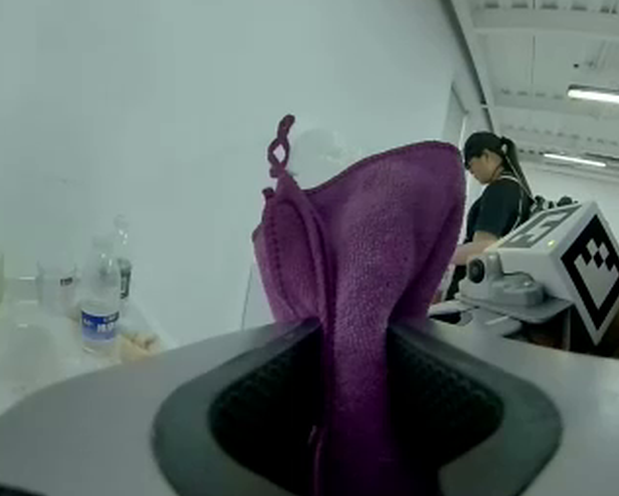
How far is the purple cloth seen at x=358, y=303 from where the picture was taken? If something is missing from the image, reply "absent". 106 mm.
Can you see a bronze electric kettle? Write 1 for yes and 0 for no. 0
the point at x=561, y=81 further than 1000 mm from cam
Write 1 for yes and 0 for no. 1
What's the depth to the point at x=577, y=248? 128 mm.
